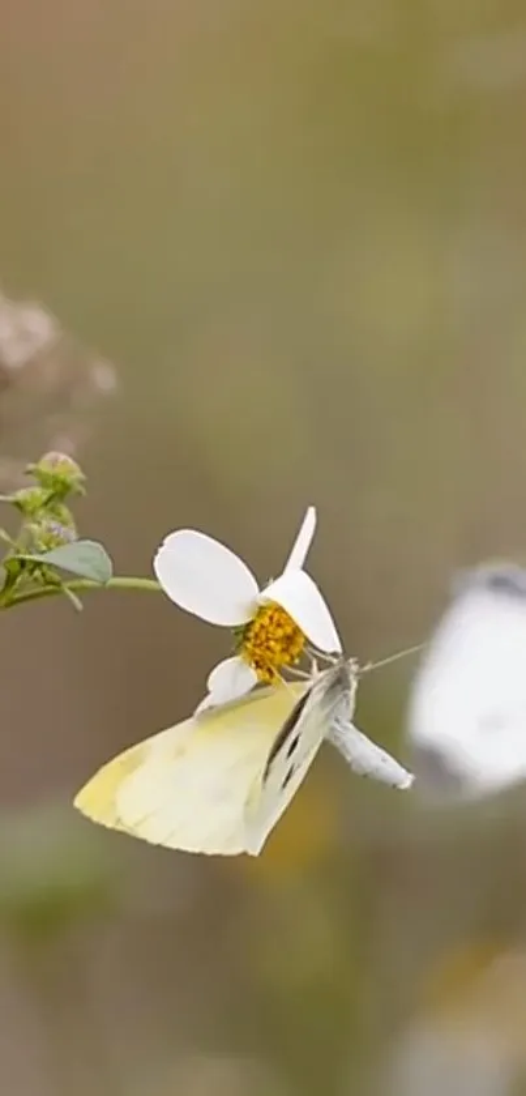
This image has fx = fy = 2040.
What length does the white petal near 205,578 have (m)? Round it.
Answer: 0.01 meters
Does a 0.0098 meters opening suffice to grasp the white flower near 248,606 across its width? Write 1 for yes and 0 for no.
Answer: 0
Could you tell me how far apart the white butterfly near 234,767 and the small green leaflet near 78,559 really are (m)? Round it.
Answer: 0.03 meters
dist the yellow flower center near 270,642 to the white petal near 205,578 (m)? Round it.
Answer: 0.01 meters
